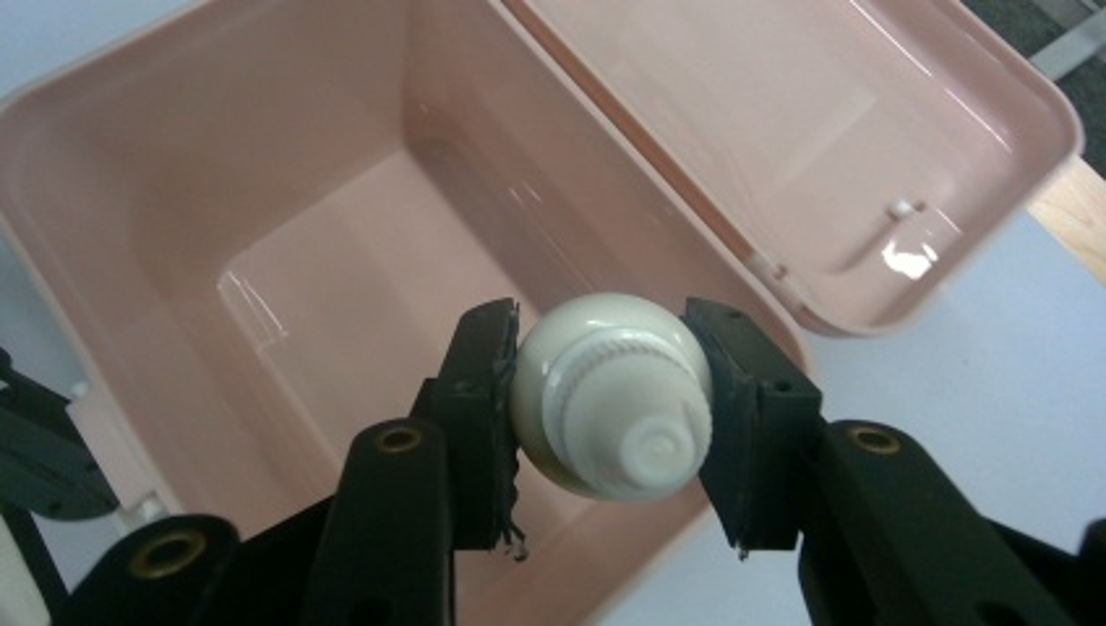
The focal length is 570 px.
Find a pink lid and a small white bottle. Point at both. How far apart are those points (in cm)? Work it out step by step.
Pink lid: at (846, 123), depth ≈ 23.2 cm
Small white bottle: at (611, 374), depth ≈ 7.8 cm
Offset across the image ≈ 14.2 cm
Depth offset = 23.2 - 7.8 = 15.4 cm
Total distance = √(offset across the image² + depth offset²) = √(14.2² + 15.4²) = 20.9 cm
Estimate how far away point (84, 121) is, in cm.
17.8
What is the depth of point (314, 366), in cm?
27.2
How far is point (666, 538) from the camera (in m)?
0.15
